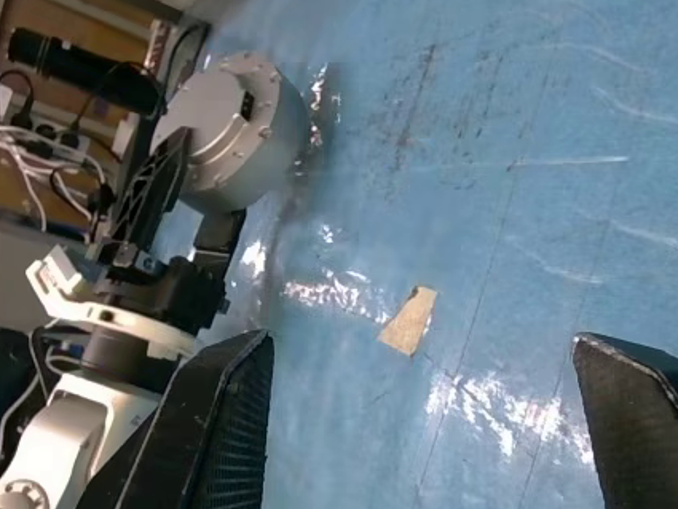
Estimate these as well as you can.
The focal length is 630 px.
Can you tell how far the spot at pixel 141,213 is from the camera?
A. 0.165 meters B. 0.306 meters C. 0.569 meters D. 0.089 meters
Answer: B
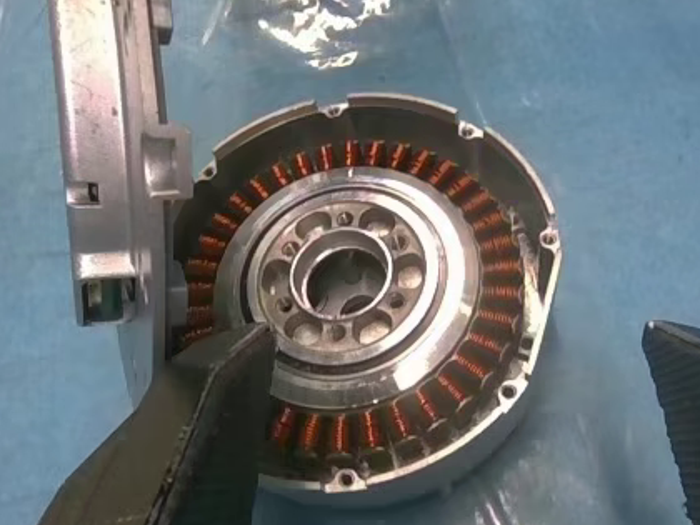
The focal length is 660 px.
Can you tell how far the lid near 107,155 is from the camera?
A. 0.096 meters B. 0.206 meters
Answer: A
